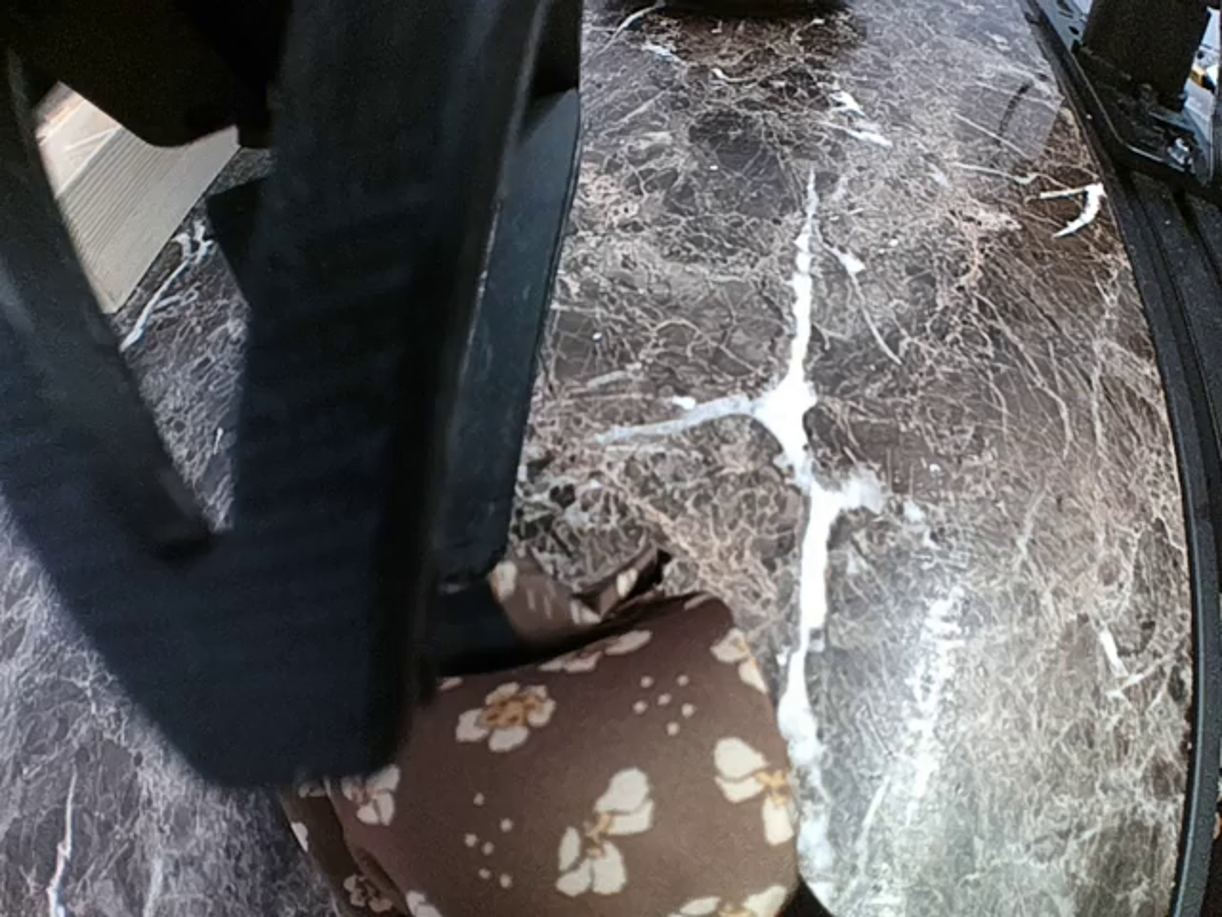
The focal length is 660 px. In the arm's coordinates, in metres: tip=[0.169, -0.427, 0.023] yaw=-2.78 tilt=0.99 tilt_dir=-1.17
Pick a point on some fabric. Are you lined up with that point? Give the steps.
Fabric: pixel (608, 778)
Spot straight below the gripper: (610, 808)
Error right in the picture ≈ 0.004 m
Error up in the picture ≈ 0.001 m
Picture right, in the arm's axes = (cos(yaw), sin(yaw)) = (cos(-2.78), sin(-2.78)) = (-0.935, -0.354)
Picture up, in the arm's axes = (-sin(yaw), cos(yaw)) = (0.354, -0.935)
Move = error right × picture right + error up × picture up = 0.004 × (-0.935, -0.354) + 0.001 × (0.354, -0.935) = (-0.003, -0.002) m
New position = tip + move = (0.169, -0.427) + (-0.003, -0.002) = (0.166, -0.429) m
Length of the move = √((-0.003)² + (-0.002)²) = 0.004 m
Lined up (within 0.02 m)? 0.004 < 0.02, so yes
